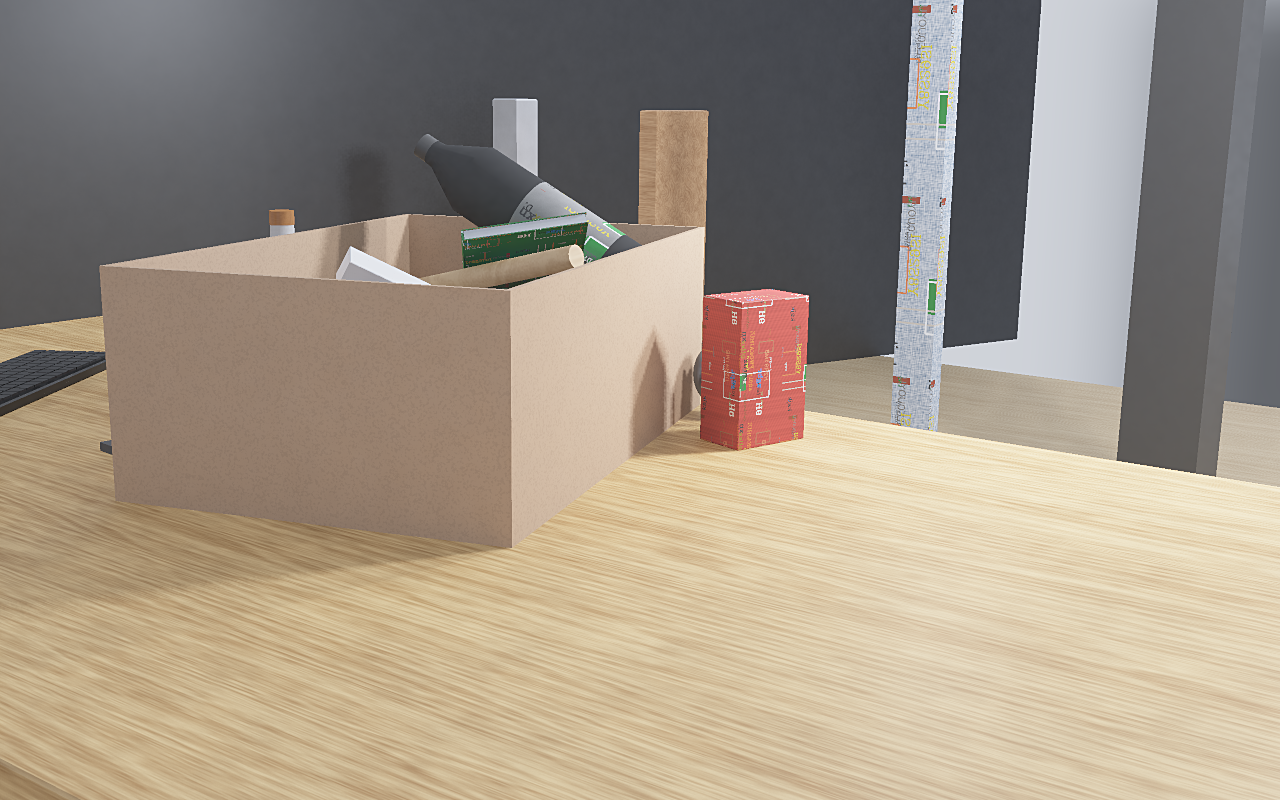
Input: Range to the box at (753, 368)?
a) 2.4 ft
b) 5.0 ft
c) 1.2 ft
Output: b)
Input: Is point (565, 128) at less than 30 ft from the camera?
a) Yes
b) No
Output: a)
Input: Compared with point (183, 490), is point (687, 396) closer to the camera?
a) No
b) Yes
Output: a)
